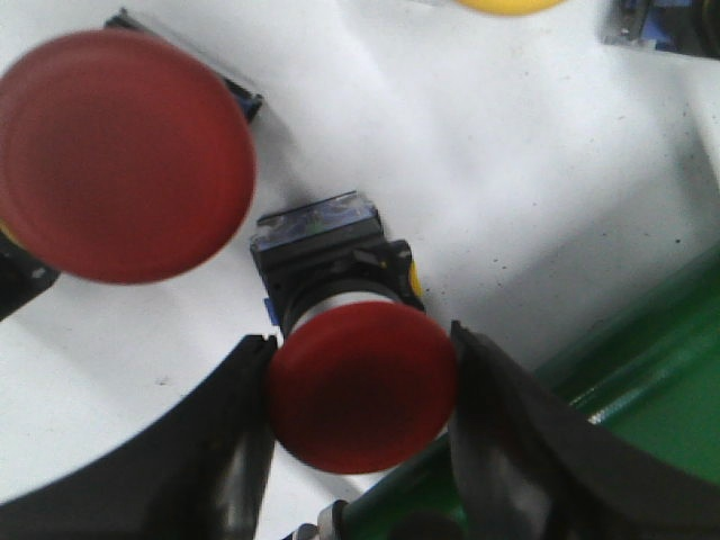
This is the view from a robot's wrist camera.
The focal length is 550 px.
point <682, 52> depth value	5.8 in
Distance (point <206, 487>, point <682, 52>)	6.1 in
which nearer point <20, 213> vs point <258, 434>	point <20, 213>
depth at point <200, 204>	3.3 in
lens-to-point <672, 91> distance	7.1 in
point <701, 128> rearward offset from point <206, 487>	4.4 in
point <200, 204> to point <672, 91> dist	6.4 in
